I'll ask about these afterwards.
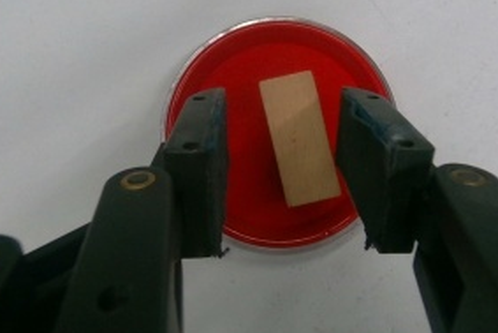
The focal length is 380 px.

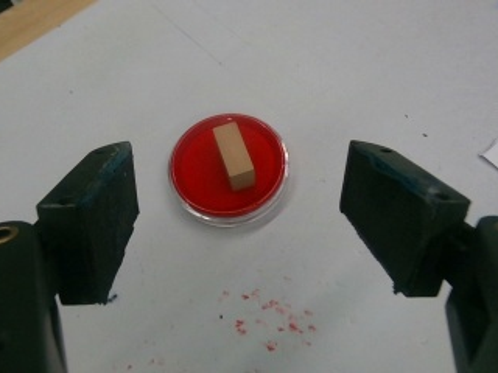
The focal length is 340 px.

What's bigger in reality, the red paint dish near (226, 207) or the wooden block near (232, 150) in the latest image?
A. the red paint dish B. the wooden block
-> A. the red paint dish
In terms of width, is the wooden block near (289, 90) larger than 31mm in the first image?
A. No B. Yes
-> A. No
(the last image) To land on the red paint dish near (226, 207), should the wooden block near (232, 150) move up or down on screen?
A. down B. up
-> A. down
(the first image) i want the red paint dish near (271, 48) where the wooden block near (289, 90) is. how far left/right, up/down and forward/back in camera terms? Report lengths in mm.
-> Right 4mm, down 19mm, back 29mm
